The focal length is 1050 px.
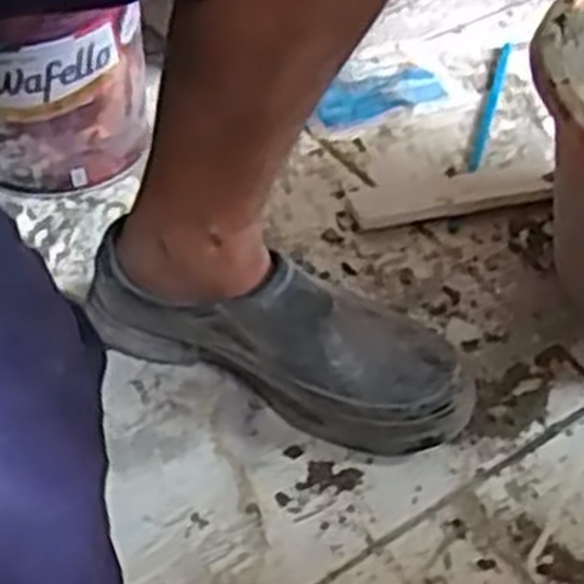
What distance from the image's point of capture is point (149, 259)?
2.223 feet

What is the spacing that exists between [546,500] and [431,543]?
0.265 feet

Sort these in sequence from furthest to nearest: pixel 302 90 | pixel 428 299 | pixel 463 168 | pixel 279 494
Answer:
1. pixel 463 168
2. pixel 428 299
3. pixel 279 494
4. pixel 302 90

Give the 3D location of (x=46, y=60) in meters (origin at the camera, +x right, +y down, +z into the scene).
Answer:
(-0.173, -0.164, 0.764)

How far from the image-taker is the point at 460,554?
629 millimetres

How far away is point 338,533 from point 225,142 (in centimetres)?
24.3

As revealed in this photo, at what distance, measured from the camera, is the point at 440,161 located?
35.12 inches

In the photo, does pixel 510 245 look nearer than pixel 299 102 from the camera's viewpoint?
No

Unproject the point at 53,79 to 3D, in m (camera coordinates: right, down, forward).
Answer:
(-0.171, -0.153, 0.777)

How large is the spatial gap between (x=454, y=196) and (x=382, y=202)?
58mm

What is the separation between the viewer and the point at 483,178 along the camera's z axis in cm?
87.4

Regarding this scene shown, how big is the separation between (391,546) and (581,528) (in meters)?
0.119

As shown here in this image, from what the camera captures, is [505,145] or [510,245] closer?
[510,245]

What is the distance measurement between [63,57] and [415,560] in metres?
0.431

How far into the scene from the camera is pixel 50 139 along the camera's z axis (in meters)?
0.814

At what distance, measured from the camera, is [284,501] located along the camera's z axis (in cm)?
65.5

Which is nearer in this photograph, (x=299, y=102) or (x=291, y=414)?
(x=299, y=102)

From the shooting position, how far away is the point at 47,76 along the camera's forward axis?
0.775 metres

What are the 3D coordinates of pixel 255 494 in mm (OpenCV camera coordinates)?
(-22, 126, 658)

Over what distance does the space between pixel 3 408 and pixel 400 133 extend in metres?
0.628

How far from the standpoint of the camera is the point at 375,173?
881 millimetres

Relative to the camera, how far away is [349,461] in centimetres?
67.4

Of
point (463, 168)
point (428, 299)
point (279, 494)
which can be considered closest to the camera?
point (279, 494)
